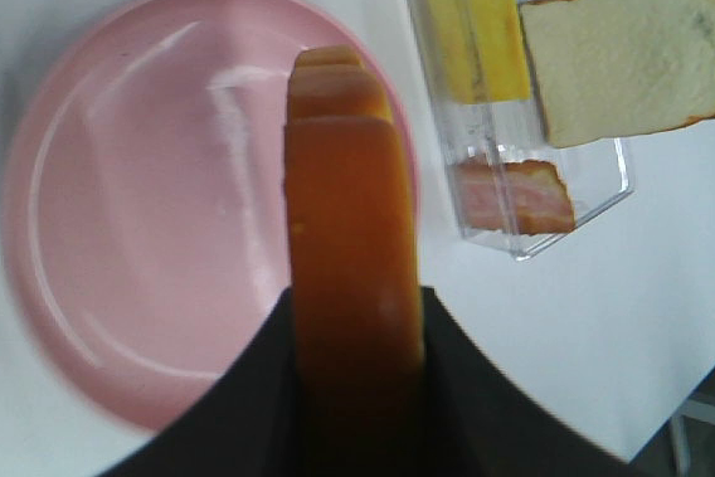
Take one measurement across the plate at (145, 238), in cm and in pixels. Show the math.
Real size ≈ 19.2 cm
Edges: (39, 338), (315, 10)
Apparent size = √((315 − 39)² + (338 − 10)²) = 429 px
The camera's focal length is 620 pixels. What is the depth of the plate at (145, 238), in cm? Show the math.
Distance from the camera = focal length × real size / apparent size = 620 × 19.2 / 429 = 27.7 cm
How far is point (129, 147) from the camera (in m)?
0.285
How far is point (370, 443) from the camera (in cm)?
8.7
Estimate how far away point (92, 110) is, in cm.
27.3
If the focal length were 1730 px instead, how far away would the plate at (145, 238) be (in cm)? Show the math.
Distance from the camera = focal length × real size / apparent size = 1730 × 19.2 / 429 = 77.4 cm
